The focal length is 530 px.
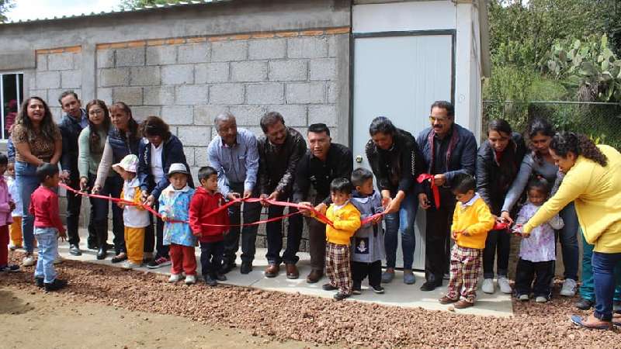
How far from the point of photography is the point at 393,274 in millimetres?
5480

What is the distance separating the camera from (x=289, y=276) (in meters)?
5.54

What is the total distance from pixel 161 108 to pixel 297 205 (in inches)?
123

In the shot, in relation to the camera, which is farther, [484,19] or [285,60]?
[484,19]

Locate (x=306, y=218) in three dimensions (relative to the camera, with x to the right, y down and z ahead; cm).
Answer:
(-4, 46, 561)

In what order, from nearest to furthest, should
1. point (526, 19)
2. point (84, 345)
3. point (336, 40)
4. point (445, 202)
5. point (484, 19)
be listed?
point (84, 345), point (445, 202), point (336, 40), point (484, 19), point (526, 19)

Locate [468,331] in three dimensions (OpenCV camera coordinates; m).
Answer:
(1.21, 1.21, 4.10)

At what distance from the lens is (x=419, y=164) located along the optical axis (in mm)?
5184

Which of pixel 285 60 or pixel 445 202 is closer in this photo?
pixel 445 202

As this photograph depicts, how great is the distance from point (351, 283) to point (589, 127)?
11.5m

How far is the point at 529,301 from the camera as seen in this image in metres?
4.84

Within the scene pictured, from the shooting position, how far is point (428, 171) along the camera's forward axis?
5223mm

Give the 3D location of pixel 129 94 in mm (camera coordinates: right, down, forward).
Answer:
(-2532, -1122, 7465)

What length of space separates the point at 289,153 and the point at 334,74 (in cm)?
129

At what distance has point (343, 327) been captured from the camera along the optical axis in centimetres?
418

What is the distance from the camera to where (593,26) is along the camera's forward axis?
2044 centimetres

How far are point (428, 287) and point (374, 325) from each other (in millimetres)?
1116

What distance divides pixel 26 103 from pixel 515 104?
13.6 m

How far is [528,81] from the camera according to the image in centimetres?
1723

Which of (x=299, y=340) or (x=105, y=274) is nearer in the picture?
(x=299, y=340)

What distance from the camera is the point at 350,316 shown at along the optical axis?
14.5 ft

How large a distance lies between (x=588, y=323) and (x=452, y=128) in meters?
2.02

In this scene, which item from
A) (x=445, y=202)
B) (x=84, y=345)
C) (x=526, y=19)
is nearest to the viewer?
(x=84, y=345)
